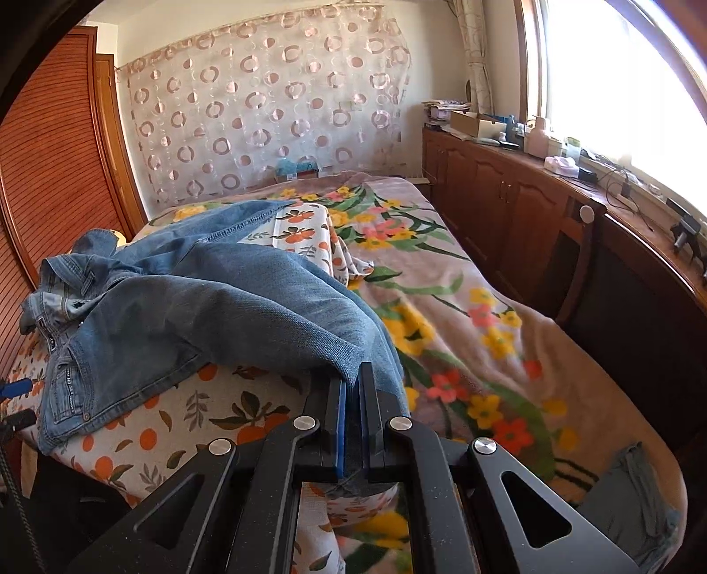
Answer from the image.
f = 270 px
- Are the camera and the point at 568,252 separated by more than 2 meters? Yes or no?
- No
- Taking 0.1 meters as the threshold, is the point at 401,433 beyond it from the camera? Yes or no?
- No
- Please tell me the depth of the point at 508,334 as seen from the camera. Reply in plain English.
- Maybe 0.55 meters.
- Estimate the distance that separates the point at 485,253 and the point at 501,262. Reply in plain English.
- 0.16 meters
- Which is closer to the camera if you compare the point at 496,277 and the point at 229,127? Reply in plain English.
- That would be the point at 496,277.
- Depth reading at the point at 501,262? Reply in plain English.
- 1.25 meters.
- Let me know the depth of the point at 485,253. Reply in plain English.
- 1.39 meters or so.
